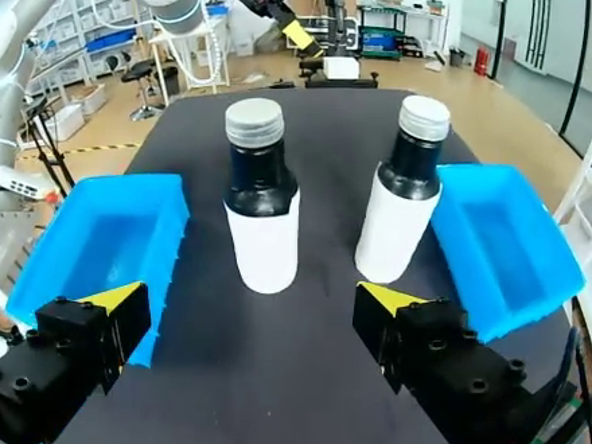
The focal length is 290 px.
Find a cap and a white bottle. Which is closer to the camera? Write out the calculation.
Cap: at (254, 119), depth ≈ 17.9 cm
White bottle: at (407, 186), depth ≈ 20.8 cm
Comparison: 17.9 < 20.8
Answer: cap
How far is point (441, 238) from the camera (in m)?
0.311
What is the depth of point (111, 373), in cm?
6.3
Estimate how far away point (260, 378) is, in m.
0.222
